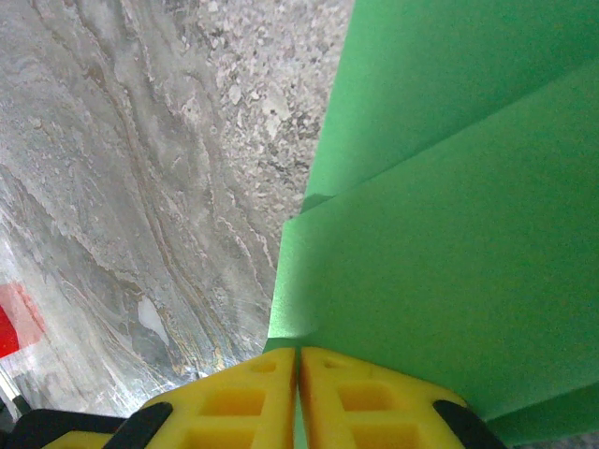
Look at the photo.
point <339, 371> distance to camera: 7.5 centimetres
point <269, 391> depth from viewpoint: 6.9 centimetres
depth gap point <51, 196> vs point <342, 193>: 10.7 centimetres
point <54, 79> vs point <127, 352> nearer: point <54, 79>
point <369, 300> camera depth: 7.3 centimetres
